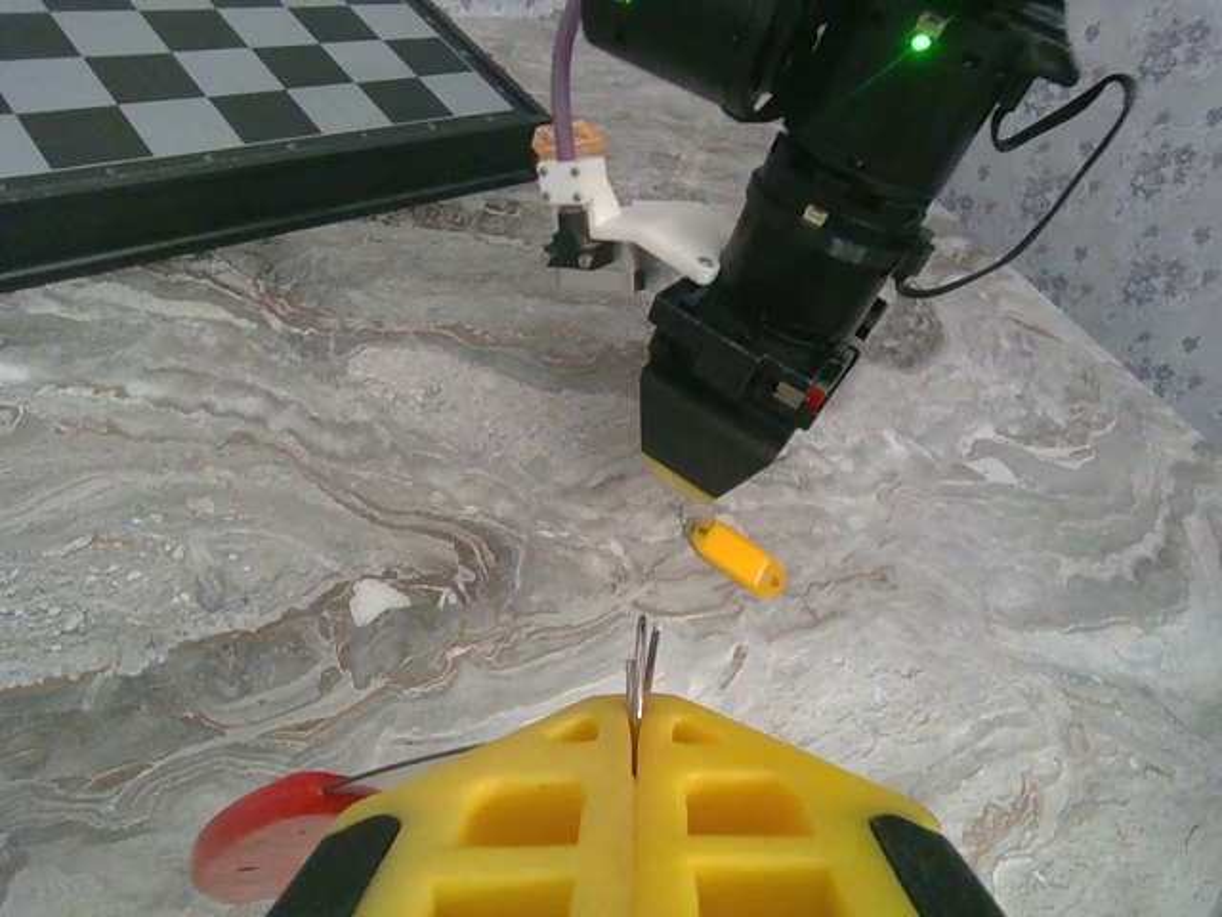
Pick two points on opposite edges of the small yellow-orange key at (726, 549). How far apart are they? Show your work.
Physical size ~ 5.1 cm
Opposite edges: (689, 524), (782, 588)
Apparent size = sqrt((782 - 689)**2 + (588 - 524)**2) = 113 px
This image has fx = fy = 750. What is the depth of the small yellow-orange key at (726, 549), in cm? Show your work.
Depth = focal length * physical size / apparent size = 750 * 5.1 / 113 = 33.8 cm
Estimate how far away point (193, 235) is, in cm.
35.5
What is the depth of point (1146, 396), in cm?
56.5
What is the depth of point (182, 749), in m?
0.236
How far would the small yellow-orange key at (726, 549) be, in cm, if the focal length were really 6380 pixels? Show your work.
Depth = focal length * physical size / apparent size = 6380 * 5.1 / 113 = 287.9 cm
